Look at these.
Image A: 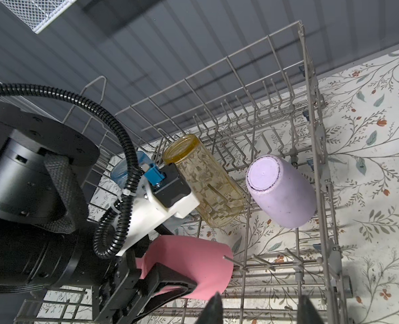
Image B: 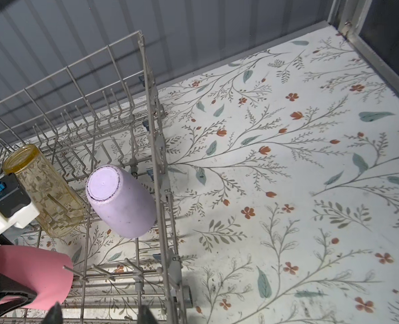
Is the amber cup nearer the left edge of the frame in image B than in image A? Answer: yes
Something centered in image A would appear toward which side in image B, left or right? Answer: left
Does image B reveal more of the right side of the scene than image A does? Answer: yes
